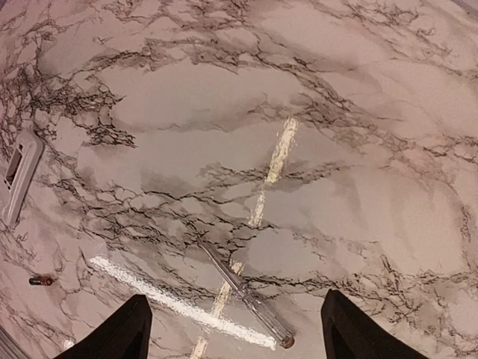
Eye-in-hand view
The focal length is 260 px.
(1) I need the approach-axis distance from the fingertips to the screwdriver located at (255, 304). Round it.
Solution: About 3 in along the axis.
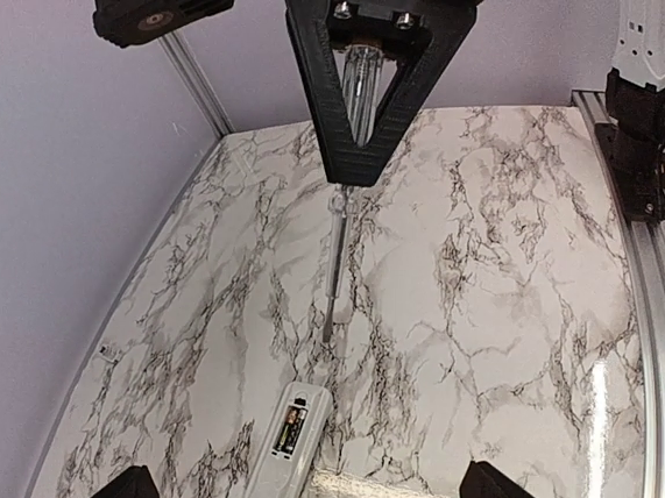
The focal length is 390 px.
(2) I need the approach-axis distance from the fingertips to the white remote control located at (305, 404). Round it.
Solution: About 9 in along the axis.
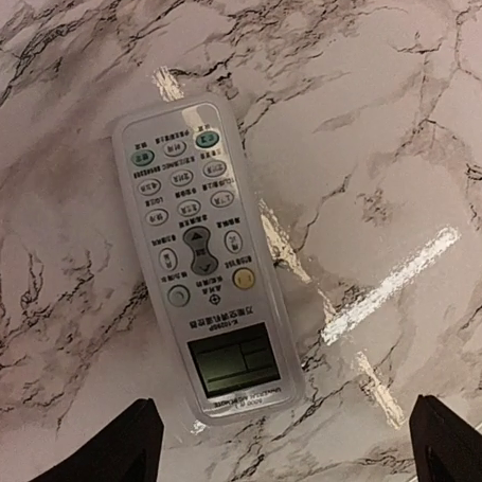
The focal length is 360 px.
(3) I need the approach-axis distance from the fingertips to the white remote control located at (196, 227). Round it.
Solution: About 2 in along the axis.
